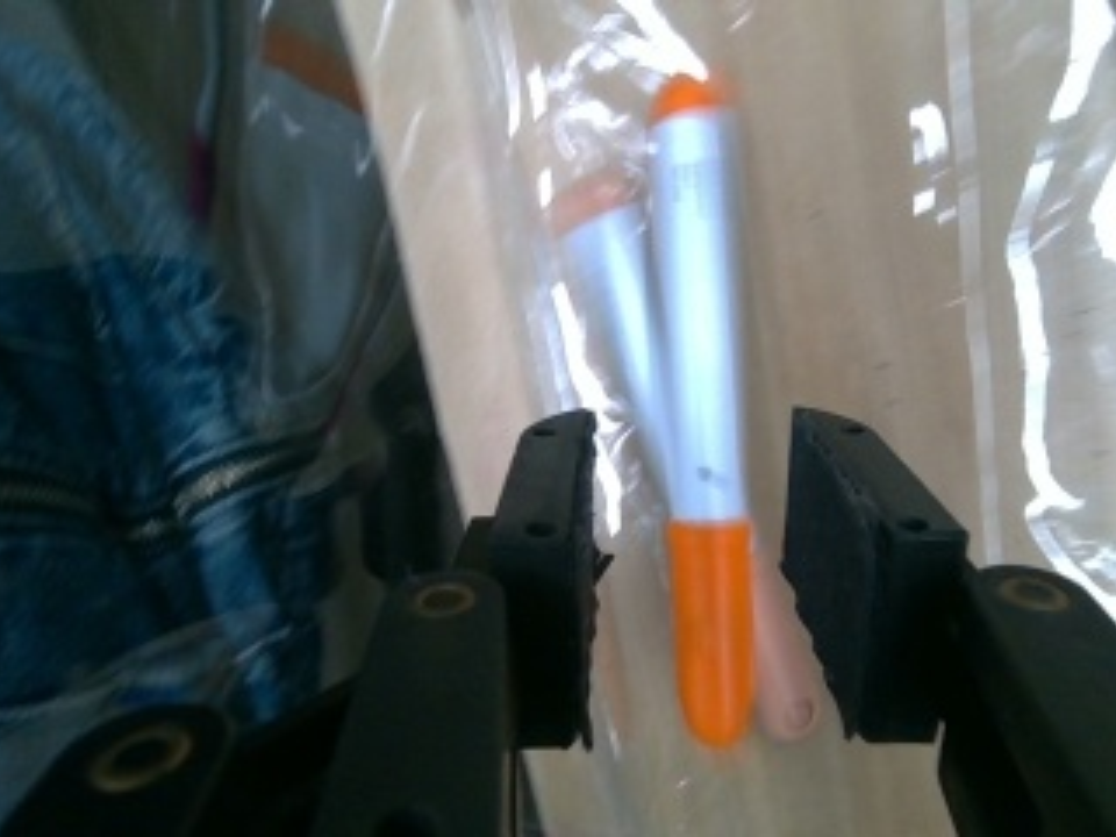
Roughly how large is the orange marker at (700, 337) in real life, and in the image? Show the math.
True size ≈ 15.0 cm
Opposite edges: (687, 77), (721, 743)
Size in pixels = √((721 - 687)² + (743 - 77)²) = 667 px
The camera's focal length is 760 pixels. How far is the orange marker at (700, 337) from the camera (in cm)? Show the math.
Distance = focal length × true size / size in pixels = 760 × 15.0 / 667 = 17.1 cm
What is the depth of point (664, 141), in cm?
16.3
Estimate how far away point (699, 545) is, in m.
0.168
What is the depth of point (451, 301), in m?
0.182
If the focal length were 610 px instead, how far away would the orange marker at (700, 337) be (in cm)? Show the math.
Distance = focal length × true size / size in pixels = 610 × 15.0 / 667 = 13.7 cm
